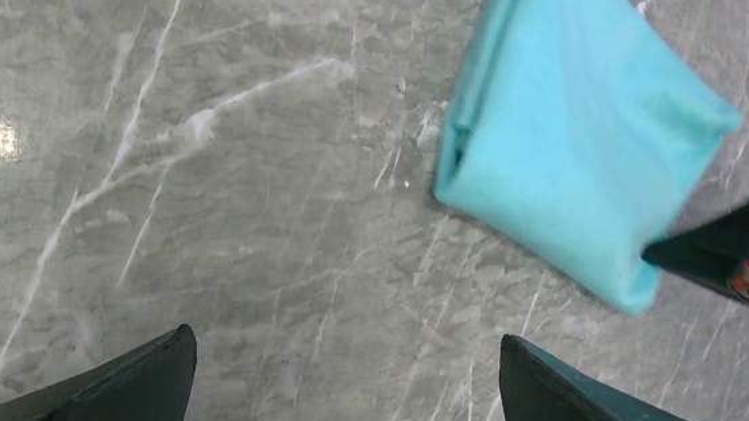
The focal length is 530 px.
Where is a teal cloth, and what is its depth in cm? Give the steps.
Pixel: (582, 132)
Endpoints: (524, 243), (636, 11)
Apparent size = sqrt((636 - 524)^2 + (243 - 11)^2) = 258 px
Actual size ≈ 17.9 cm
Depth = focal length * actual size / apparent size = 530 * 17.9 / 258 = 36.8 cm
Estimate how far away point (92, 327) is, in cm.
22.3
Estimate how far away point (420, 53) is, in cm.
30.6
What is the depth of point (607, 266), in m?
0.380
